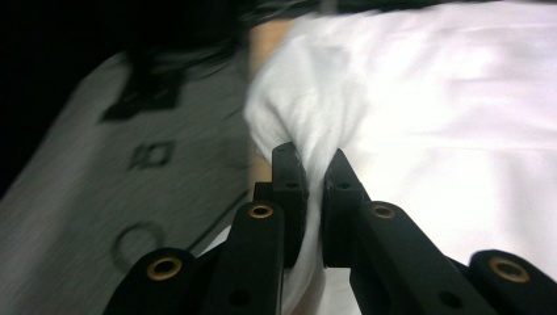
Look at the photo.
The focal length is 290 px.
pixel (436, 280) depth value: 5.1 cm
line length pixel (241, 274) to pixel (398, 271): 3.0 cm
camera depth of pixel (338, 250): 8.3 cm
depth to pixel (407, 280): 5.1 cm
